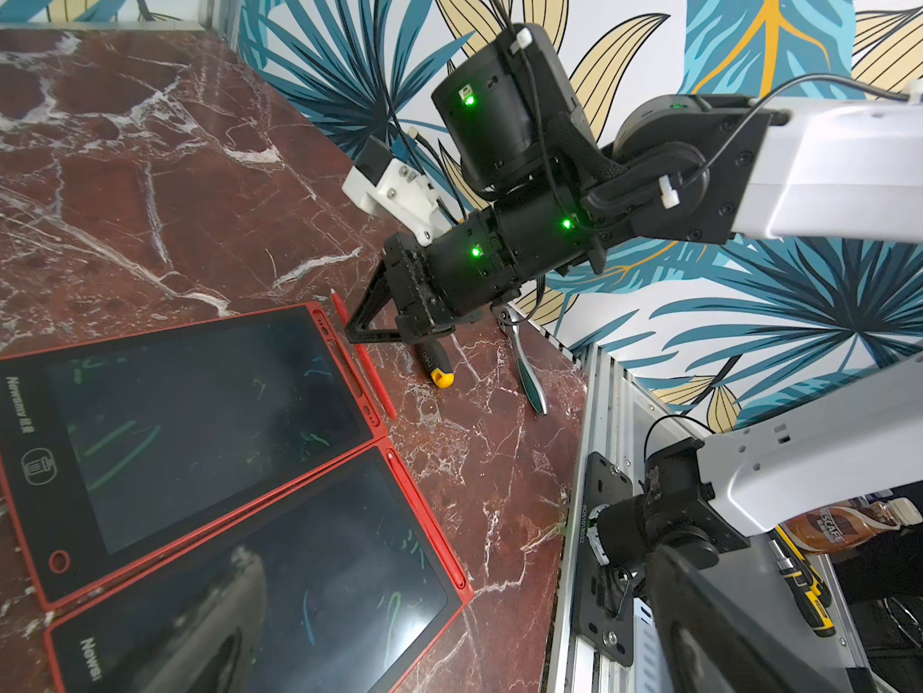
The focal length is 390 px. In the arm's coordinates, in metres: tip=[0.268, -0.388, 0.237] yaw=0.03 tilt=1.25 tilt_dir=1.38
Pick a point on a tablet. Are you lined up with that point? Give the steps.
Tablet: pixel (147, 431)
Going straight down, the gripper lands at: (262, 648)
Gap right in the picture ≈ -0.106 m
Gap up in the picture ≈ 0.104 m
Picture right, in the arm's axes = (cos(yaw), sin(yaw)) = (cos(0.03), sin(0.03)) = (1.000, 0.030)
Picture up, in the arm's axes = (-sin(yaw), cos(yaw)) = (-0.030, 1.000)
Move = gap right * picture right + gap up * picture up = -0.106 * (1.000, 0.030) + 0.104 * (-0.030, 1.000) = (-0.109, 0.101) m
New position = tip + move = (0.268, -0.388) + (-0.109, 0.101) = (0.159, -0.287) m
Distance to move = sqrt((-0.109)^2 + 0.101^2) = 0.149 m
Lined up (within 0.02 m)? 0.149 >= 0.02, so no
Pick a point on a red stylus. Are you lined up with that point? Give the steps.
Red stylus: pixel (339, 304)
Going straight down, the gripper lands at: (262, 648)
Gap right in the picture ≈ -0.008 m, after correcting for the viewing angle (in raw pixels, the point is right of the landing spot)
Gap up in the picture ≈ 0.271 m
Picture right, in the arm's axes = (cos(yaw), sin(yaw)) = (cos(0.03), sin(0.03)) = (1.000, 0.030)
Picture up, in the arm's axes = (-sin(yaw), cos(yaw)) = (-0.030, 1.000)
Move = gap right * picture right + gap up * picture up = -0.008 * (1.000, 0.030) + 0.271 * (-0.030, 1.000) = (-0.016, 0.271) m
New position = tip + move = (0.268, -0.388) + (-0.016, 0.271) = (0.252, -0.117) m
Distance to move = sqrt((-0.016)^2 + 0.271^2) = 0.271 m
Lined up (within 0.02 m)? 0.271 >= 0.02, so no
